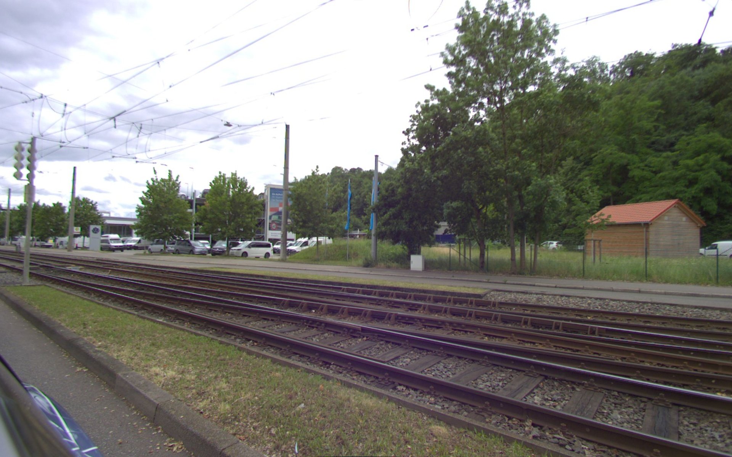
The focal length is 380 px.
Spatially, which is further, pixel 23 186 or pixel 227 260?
pixel 227 260

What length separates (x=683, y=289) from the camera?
1525 cm

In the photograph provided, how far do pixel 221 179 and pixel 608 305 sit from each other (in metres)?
35.8

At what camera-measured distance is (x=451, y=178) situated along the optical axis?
1990cm

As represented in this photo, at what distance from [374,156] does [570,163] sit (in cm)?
3855

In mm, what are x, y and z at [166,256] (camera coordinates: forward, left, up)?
(42085, 21496, -3111)

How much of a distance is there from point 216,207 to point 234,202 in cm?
173

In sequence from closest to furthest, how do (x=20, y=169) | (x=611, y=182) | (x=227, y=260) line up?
(x=20, y=169) < (x=227, y=260) < (x=611, y=182)

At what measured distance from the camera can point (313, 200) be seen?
97.5ft

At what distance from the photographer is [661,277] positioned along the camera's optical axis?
1796 cm

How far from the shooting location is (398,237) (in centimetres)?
2751

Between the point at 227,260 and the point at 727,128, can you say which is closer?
the point at 227,260

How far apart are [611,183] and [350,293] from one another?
168 ft

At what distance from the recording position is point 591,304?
390 inches

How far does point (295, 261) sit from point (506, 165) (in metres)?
22.5

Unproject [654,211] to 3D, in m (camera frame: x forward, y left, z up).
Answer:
(29.70, -22.95, 1.20)

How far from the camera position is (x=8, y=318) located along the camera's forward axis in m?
7.15

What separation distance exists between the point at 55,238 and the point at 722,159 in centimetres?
9451

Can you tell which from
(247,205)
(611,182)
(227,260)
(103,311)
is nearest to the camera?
(103,311)

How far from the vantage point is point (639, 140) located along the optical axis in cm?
5039

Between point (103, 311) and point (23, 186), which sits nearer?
point (103, 311)

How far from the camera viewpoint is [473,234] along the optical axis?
73.3 feet

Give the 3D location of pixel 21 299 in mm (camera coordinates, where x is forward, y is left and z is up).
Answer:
(8766, 7805, -1619)
